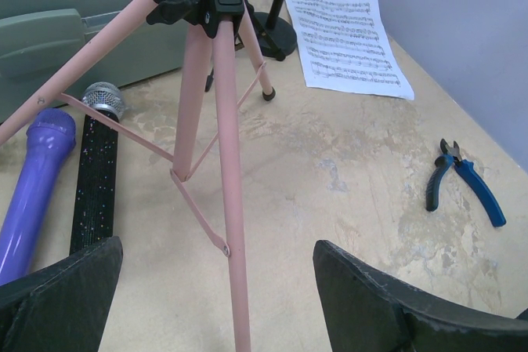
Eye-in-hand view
If a pointer landed on the pink metal tripod leg at (223, 41) when it was meant for the black microphone at (103, 98), which direction would correct it, left or right?
A) left B) right
Answer: A
If a cursor that belongs on the black microphone at (103, 98) sat on the pink metal tripod leg at (223, 41) instead, which way would it be off, right or left?
A) left B) right
Answer: B
If a photographer sorted just the purple microphone at (50, 133) and the pink metal tripod leg at (223, 41) into near and far layers, would the pink metal tripod leg at (223, 41) go in the foreground or the background?
A) the foreground B) the background
Answer: A
In a depth image where larger numbers mean farther from the camera, which would have the smaller value, the purple microphone at (50, 133) or the pink metal tripod leg at (223, 41)?
A) the pink metal tripod leg B) the purple microphone
Answer: A
